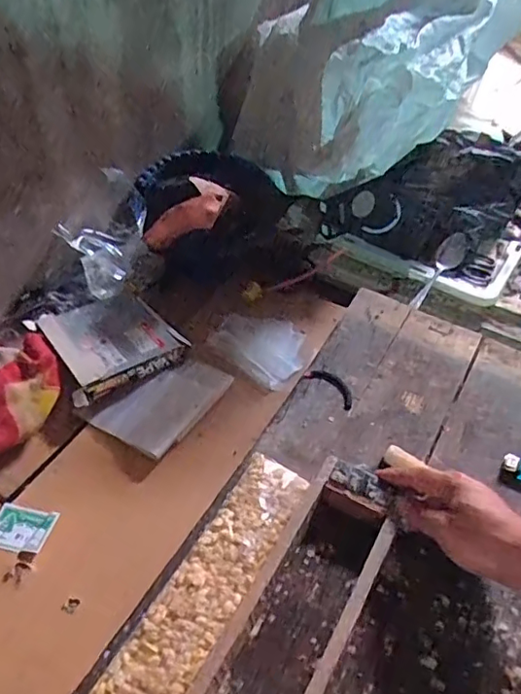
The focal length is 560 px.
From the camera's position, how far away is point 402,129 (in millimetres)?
709

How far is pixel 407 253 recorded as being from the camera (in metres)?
0.854

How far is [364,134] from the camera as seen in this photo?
2.255ft

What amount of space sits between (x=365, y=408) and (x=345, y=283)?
0.278 meters

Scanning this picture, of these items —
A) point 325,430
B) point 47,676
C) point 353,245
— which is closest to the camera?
point 47,676

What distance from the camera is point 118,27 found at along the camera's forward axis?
0.677 m

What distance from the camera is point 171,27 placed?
29.47 inches

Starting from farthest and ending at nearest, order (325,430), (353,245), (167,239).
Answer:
(353,245) > (167,239) > (325,430)

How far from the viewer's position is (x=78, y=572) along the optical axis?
1.779ft

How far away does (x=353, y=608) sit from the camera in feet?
1.539

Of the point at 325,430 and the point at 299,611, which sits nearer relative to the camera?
the point at 299,611

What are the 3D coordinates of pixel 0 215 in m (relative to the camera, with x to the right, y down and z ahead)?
(-0.303, -0.153, 0.646)

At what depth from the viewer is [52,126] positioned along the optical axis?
654mm

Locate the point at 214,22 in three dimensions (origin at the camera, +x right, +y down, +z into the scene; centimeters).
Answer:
(-6.6, -46.5, 79.6)

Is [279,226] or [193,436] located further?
[279,226]

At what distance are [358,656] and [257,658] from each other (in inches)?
3.35

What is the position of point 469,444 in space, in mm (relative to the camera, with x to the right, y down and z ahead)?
(231, 108, 612)

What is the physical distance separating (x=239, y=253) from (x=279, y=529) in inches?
16.27

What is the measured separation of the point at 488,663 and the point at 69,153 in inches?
27.57

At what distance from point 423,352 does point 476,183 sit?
0.972ft

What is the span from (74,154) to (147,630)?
21.77 inches

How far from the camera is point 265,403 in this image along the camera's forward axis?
68.5 cm

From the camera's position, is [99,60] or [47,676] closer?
[47,676]
